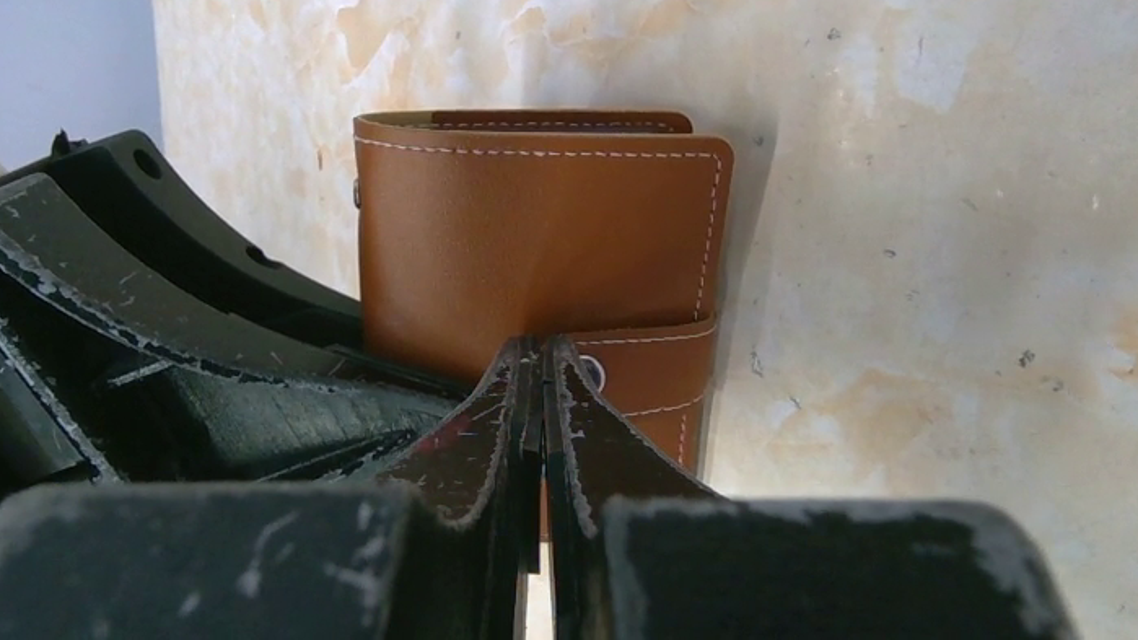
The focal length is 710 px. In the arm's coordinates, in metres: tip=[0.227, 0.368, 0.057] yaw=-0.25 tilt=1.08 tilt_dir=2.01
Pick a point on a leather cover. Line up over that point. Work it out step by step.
Leather cover: pixel (542, 212)
Spot straight below the gripper: (672, 323)
Offset right in the picture ≈ 0.003 m
Offset up in the picture ≈ 0.030 m
Picture right, in the arm's axes = (cos(yaw), sin(yaw)) = (cos(-0.25), sin(-0.25)) = (0.969, -0.247)
Picture up, in the arm's axes = (-sin(yaw), cos(yaw)) = (0.247, 0.969)
Move = offset right × picture right + offset up × picture up = 0.003 × (0.969, -0.247) + 0.030 × (0.247, 0.969) = (0.010, 0.028) m
Target = tip + move = (0.227, 0.368) + (0.010, 0.028) = (0.237, 0.396) m
Distance to move = √(0.010² + 0.028²) = 0.030 m
Lined up before moving (within 0.02 m)? 0.030 ≥ 0.02, so no
